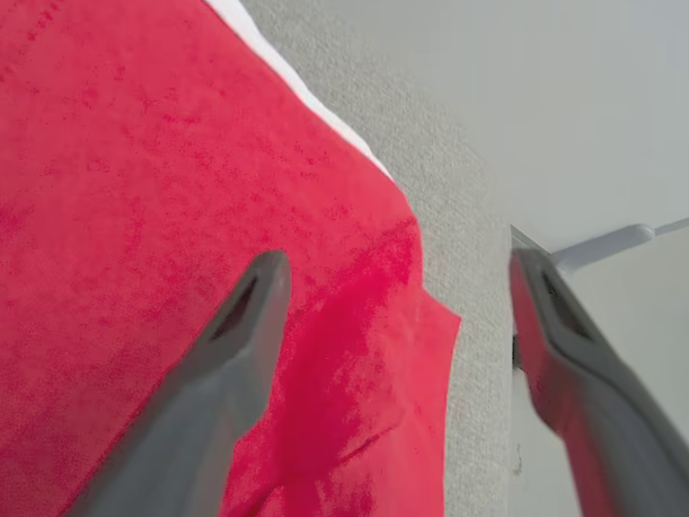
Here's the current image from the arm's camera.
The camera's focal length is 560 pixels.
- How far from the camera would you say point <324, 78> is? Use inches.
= 10.2
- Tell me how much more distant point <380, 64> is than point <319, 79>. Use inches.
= 1.5
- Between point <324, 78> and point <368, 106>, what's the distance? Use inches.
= 1.2
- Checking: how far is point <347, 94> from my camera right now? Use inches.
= 10.6
